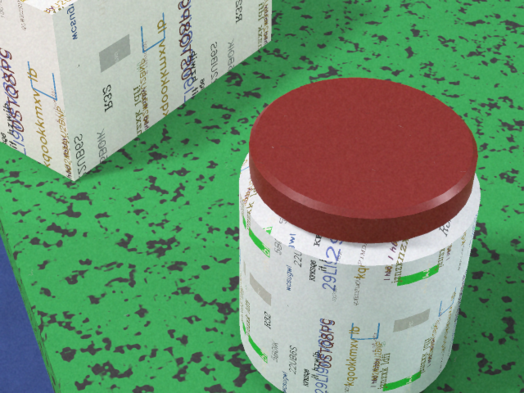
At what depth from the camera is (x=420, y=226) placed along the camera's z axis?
0.35 meters

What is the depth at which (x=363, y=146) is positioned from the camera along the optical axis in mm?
372

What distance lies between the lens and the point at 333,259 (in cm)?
35.6

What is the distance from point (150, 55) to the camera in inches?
20.65

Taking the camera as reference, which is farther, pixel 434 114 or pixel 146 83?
pixel 146 83

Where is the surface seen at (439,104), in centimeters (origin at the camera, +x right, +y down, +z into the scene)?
(6.6, -3.4, 39.2)

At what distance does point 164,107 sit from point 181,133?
1.7 cm

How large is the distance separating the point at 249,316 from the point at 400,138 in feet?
0.30

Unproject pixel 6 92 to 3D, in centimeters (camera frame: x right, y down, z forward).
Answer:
(-12.4, -5.0, 51.1)

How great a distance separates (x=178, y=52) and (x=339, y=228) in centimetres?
22.2

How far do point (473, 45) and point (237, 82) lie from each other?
143mm

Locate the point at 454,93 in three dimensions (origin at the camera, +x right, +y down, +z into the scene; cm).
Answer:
(10.6, -5.6, 57.8)

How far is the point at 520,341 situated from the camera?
441 mm

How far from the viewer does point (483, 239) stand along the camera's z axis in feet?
1.60

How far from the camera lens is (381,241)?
13.87 inches

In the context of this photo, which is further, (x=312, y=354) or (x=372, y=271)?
(x=312, y=354)

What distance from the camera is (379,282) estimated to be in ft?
1.18

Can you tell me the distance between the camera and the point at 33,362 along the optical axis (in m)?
1.13

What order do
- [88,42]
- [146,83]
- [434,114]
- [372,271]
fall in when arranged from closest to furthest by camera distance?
[372,271] < [434,114] < [88,42] < [146,83]

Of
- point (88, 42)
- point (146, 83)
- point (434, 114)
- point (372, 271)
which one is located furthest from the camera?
point (146, 83)

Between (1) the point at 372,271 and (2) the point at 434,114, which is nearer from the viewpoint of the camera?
(1) the point at 372,271

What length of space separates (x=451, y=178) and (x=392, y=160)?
0.02 metres

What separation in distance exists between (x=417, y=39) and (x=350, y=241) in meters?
0.29
